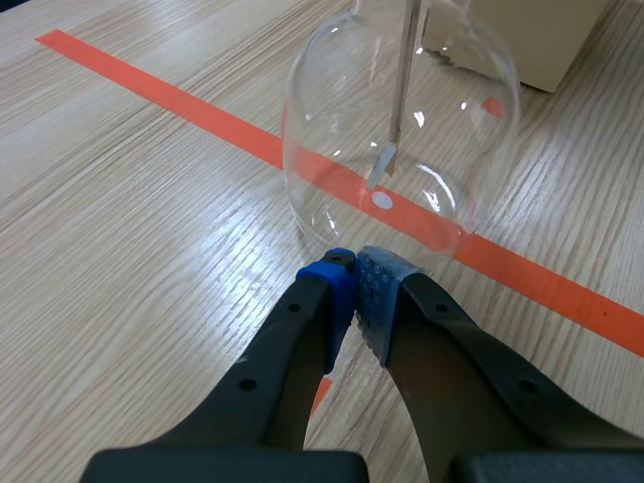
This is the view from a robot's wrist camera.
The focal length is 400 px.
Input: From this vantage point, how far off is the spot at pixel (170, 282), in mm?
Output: The camera is 182 millimeters from the spot at pixel (170, 282).
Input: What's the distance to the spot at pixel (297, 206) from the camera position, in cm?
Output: 20.0 centimeters from the camera.
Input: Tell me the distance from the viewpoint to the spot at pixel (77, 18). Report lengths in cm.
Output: 31.3 centimeters or so.
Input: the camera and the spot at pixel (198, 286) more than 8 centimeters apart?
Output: Yes
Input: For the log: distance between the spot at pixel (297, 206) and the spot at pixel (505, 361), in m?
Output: Close to 0.135 meters.
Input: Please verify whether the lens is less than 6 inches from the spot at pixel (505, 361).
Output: Yes
